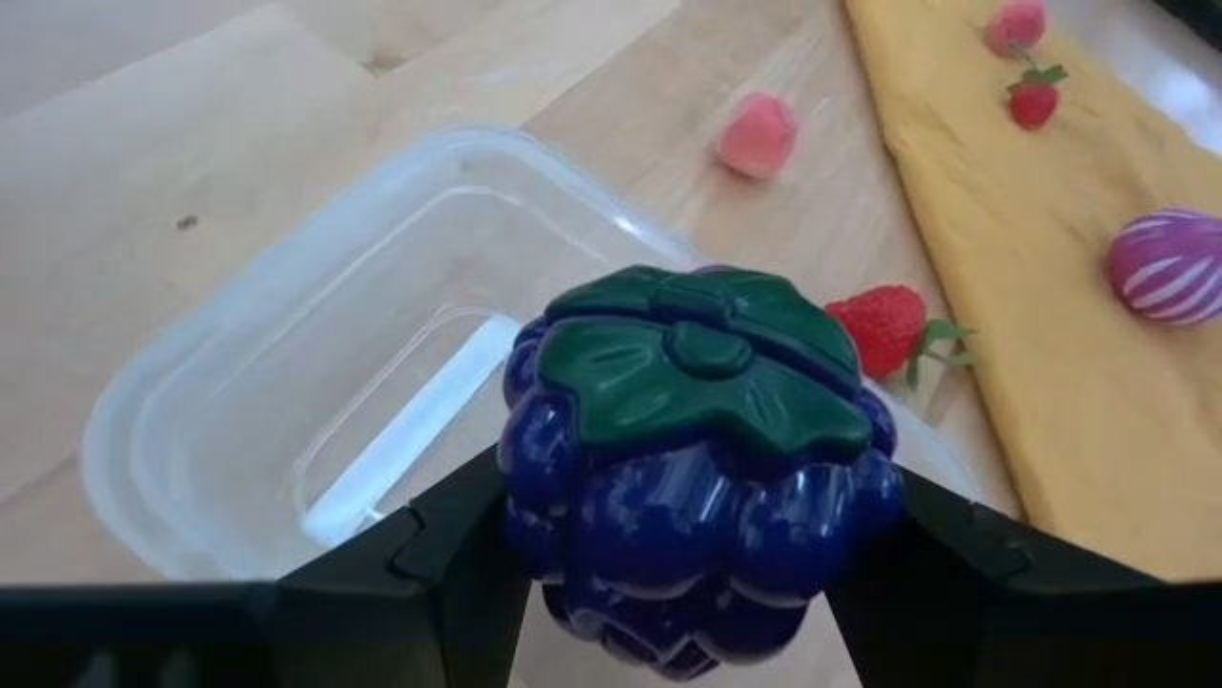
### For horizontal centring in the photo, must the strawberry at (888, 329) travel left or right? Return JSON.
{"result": "left"}

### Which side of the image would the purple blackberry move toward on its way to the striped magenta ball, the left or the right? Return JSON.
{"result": "right"}

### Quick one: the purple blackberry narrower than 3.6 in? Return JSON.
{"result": true}

